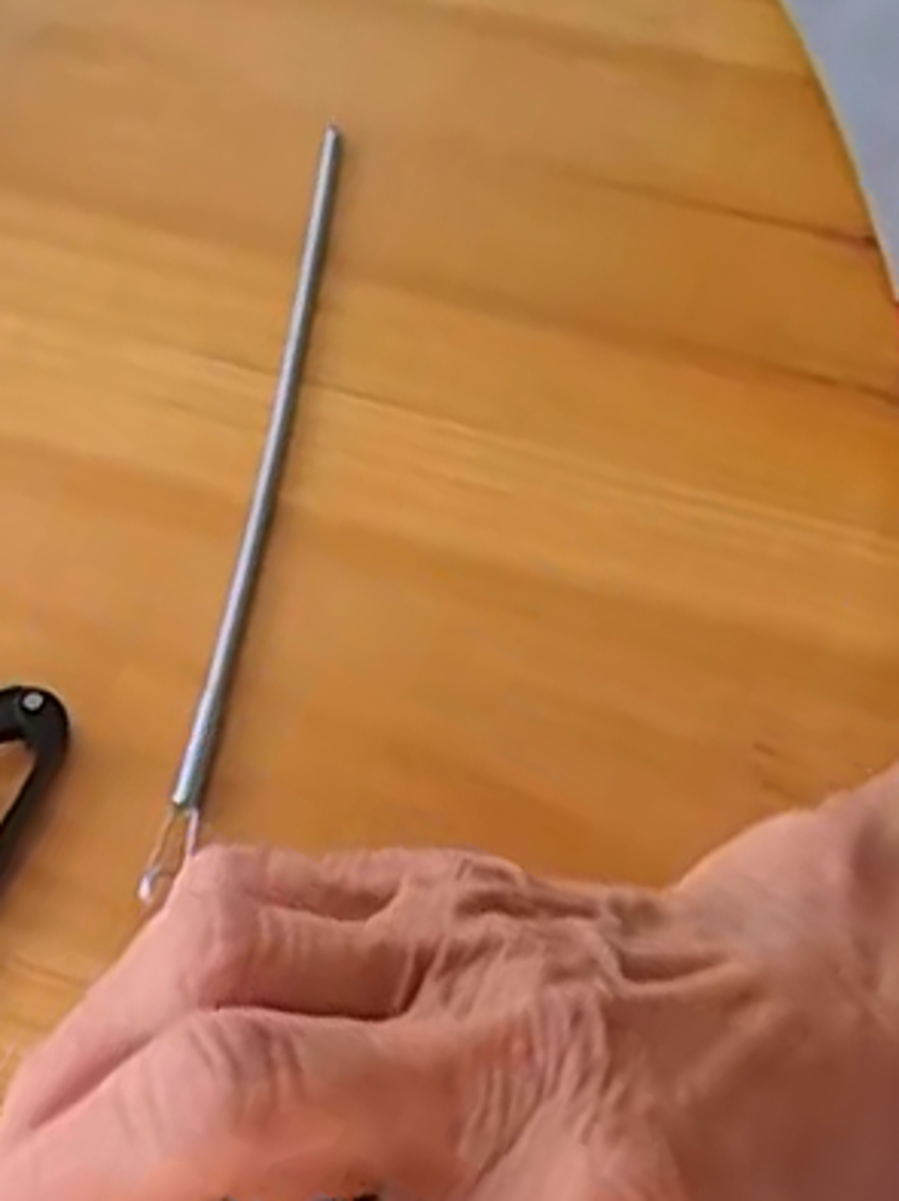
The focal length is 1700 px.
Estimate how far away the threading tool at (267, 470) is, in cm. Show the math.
Edges: (340, 134), (150, 903)
Actual size across the view: about 17.8 cm
Apparent size = sqrt((340 - 150)^2 + (903 - 134)^2) = 792 px
Depth = focal length * actual size / apparent size = 1700 * 17.8 / 792 = 38.2 cm
